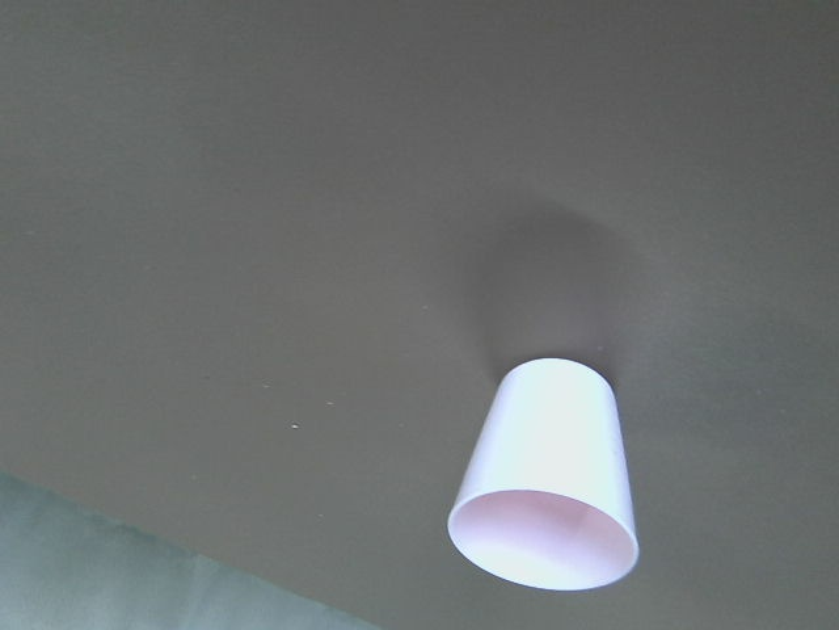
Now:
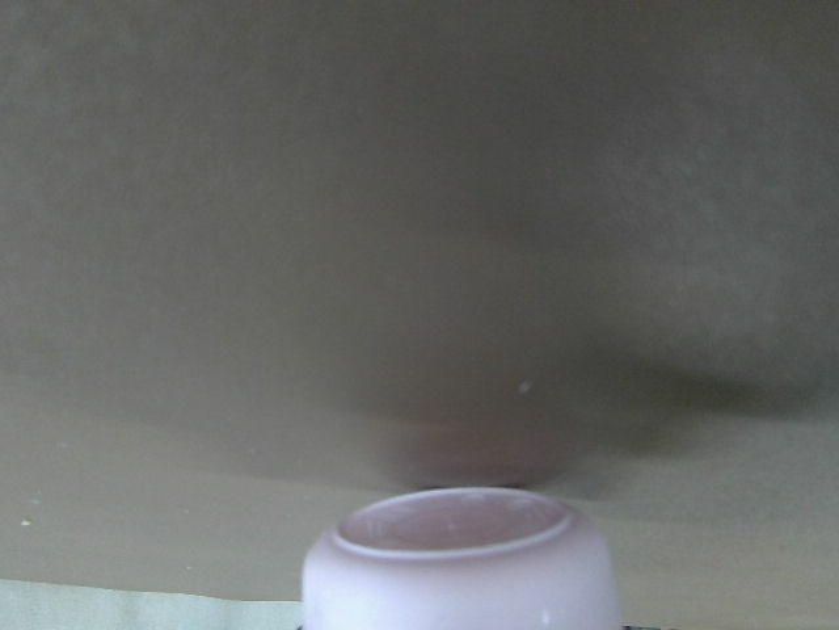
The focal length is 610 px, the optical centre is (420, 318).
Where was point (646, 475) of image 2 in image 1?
[632, 420]
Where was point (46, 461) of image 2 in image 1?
[385, 366]
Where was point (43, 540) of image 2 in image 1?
[275, 454]
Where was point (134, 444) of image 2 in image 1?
[439, 358]
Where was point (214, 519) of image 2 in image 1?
[410, 438]
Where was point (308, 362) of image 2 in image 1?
[541, 323]
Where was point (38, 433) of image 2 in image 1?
[408, 344]
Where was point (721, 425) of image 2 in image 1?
[661, 384]
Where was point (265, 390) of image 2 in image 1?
[518, 334]
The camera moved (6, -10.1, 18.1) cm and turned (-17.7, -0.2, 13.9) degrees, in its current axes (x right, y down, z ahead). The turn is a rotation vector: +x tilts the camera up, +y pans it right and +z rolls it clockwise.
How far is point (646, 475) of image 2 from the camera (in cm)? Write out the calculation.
In image 1: (632, 420)
Lens distortion: small
With the camera's turn undone = (632, 420) rotated by (17.7, 0.2, -13.9) degrees = (632, 177)
Parallax in y = 177 - 475 = -298 px
Pixels from centre = 177 - 318 = -141 px
Depth = (focal length · move down - pixels from centre · move ahead) / parallax = (610 · (-10.1) - (-141) · 18.1) / (-298) = (-6161 - (-2552.1)) / (-298) = -3608.9 / (-298) = 12.1 cm
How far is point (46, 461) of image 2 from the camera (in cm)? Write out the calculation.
In image 1: (385, 366)
Lens distortion: small
With the camera's turn undone = (385, 366) rotated by (17.7, 0.2, -13.9) degrees = (376, 184)
Parallax in x = 376 - 46 = 330 px
Pixels from centre = 376 - 420 = -44 px
Depth = (focal length · move right - pixels from centre · move ahead) / parallax = (610 · 6 - (-44) · 18.1) / 330 = (3660 - (-796.4)) / 330 = 4456.4 / 330 = 13.5 cm
